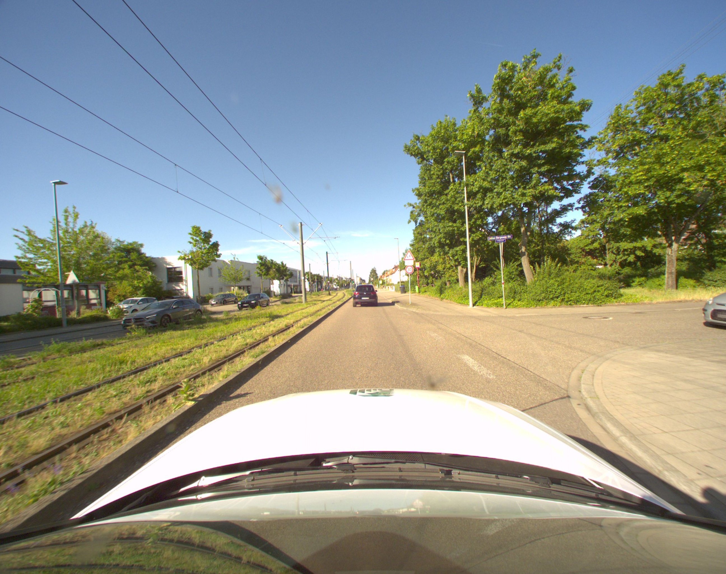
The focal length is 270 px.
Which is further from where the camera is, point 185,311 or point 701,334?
point 185,311

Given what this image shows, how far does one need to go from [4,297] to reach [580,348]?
3589 cm

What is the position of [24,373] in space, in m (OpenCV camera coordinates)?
(-7.01, 1.77, 5.54)

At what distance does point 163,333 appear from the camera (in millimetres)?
11041

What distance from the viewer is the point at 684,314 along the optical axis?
10048mm

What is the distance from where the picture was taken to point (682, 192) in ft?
42.5

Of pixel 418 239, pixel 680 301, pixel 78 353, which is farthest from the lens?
pixel 418 239

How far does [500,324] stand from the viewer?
385 inches

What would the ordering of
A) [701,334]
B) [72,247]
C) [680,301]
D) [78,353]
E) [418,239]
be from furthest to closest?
1. [418,239]
2. [72,247]
3. [680,301]
4. [78,353]
5. [701,334]

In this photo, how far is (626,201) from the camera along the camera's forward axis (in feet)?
44.0

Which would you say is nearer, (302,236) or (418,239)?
(302,236)

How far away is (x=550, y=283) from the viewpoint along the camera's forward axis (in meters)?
14.0

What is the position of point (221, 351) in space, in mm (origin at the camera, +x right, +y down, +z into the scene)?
(-3515, 1569, 6506)

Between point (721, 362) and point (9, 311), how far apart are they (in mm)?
37540

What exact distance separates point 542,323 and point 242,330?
1088 cm

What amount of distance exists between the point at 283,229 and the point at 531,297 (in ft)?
64.0

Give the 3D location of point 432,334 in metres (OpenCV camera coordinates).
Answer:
(1.95, 1.48, 8.24)

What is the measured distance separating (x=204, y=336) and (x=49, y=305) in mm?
27317

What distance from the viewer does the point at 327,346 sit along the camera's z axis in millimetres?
7085

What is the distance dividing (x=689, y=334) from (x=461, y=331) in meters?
5.50

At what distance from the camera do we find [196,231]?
22.0 meters

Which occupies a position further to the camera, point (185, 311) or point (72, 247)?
point (72, 247)

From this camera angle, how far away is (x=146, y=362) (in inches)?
232
